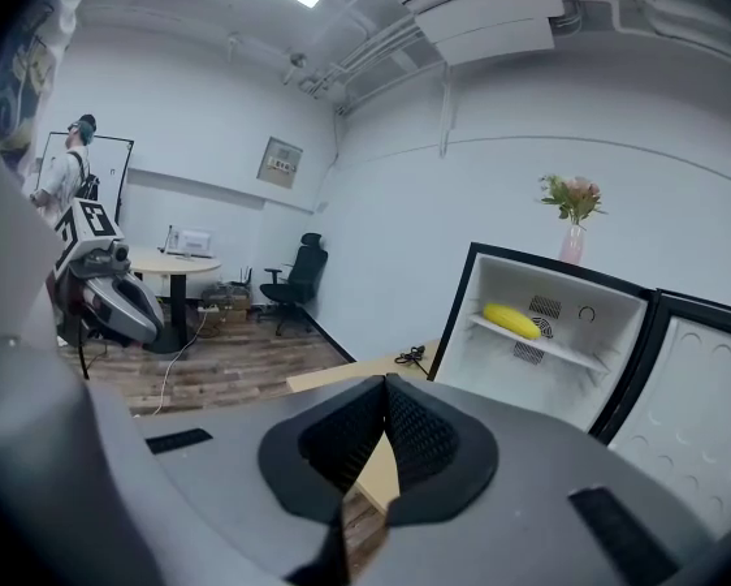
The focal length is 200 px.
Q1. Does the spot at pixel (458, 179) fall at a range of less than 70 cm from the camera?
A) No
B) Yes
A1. A) No

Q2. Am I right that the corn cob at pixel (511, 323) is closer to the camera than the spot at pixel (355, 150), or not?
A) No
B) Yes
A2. B) Yes

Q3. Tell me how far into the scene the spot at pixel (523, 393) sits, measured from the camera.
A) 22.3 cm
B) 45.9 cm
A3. B) 45.9 cm

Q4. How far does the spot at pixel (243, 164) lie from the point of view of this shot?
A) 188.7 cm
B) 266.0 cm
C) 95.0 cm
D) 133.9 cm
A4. A) 188.7 cm

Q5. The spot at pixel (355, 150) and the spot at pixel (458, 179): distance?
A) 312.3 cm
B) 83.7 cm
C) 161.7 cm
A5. C) 161.7 cm

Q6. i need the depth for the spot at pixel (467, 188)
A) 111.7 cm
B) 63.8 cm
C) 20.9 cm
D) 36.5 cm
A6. A) 111.7 cm

